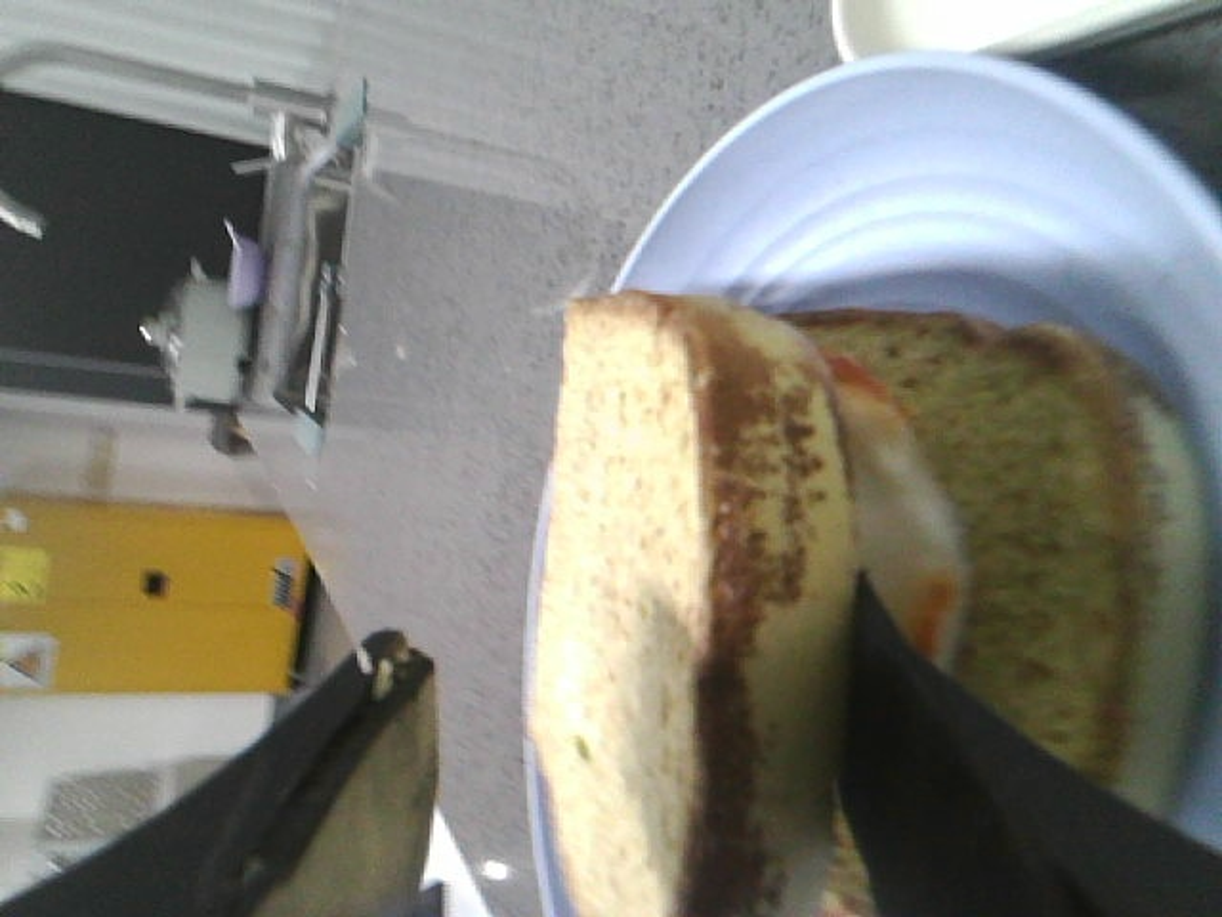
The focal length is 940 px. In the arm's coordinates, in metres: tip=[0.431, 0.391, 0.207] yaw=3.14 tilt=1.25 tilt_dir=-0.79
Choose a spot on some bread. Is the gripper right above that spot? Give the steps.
Bread: pixel (1051, 444)
Where the gripper would land: (649, 695)
Gap right in the image ≈ 0.021 m
Gap up in the image ≈ 0.034 m
Image right, in the arm's axes = (cos(yaw), sin(yaw)) = (cos(3.14), sin(3.14)) = (-1.000, 0.002)
Image up, in the arm's axes = (-sin(yaw), cos(yaw)) = (-0.002, -1.000)
Move = gap right × image right + gap up × image up = 0.021 × (-1.000, 0.002) + 0.034 × (-0.002, -1.000) = (-0.021, -0.034) m
New position = tip + move = (0.431, 0.391) + (-0.021, -0.034) = (0.410, 0.357) m
Length of the move = √((-0.021)² + (-0.034)²) = 0.040 m
Lined up (within 0.02 m)? 0.040 ≥ 0.02, so no
